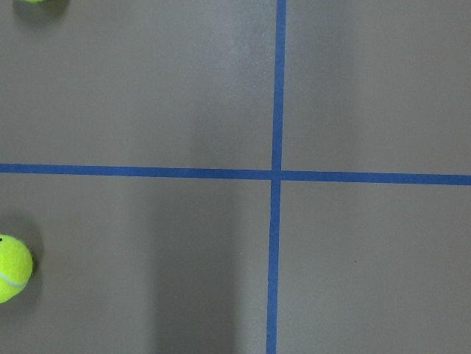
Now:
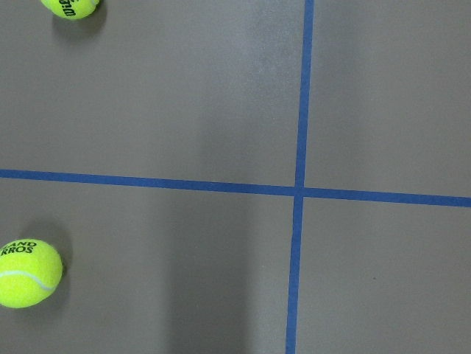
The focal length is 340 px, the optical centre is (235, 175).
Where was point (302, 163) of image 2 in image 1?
[278, 145]
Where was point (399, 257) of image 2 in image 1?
[381, 238]
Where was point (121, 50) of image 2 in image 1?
[87, 33]
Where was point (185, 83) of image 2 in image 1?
[155, 66]
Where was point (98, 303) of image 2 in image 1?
[72, 298]
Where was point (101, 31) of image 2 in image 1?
[65, 13]
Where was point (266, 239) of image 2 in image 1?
[244, 225]
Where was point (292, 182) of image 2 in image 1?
[269, 165]
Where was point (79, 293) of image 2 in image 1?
[51, 288]
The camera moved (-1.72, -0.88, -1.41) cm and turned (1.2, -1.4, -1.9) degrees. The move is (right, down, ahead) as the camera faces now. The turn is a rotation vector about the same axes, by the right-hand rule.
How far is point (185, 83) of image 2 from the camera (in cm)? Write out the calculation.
Same point in image 1: (155, 66)
Lens distortion: small
Corrected for the turn = (155, 66) rotated by (-1.2, 1.4, 1.9) degrees = (168, 72)
Disparity in x = 168 - 185 = -17 px
Pixels from centre = 168 - 235 = -67 px
Depth = (focal length × move right - pixels from centre × move ahead) / disparity = (340 × (-1.72) - (-67) × (-1.41)) / (-17) = (-584.8 - 94.47) / (-17) = -679.27 / (-17) = 40.0 cm
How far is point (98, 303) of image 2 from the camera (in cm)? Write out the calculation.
Same point in image 1: (72, 298)
Lens distortion: small
Corrected for the turn = (72, 298) rotated by (-1.2, 1.4, 1.9) degrees = (77, 299)
Disparity in x = 77 - 98 = -21 px
Pixels from centre = 77 - 235 = -158 px
Depth = (focal length × move right - pixels from centre × move ahead) / disparity = (340 × (-1.72) - (-158) × (-1.41)) / (-21) = (-584.8 - 222.78) / (-21) = -807.58 / (-21) = 38.5 cm
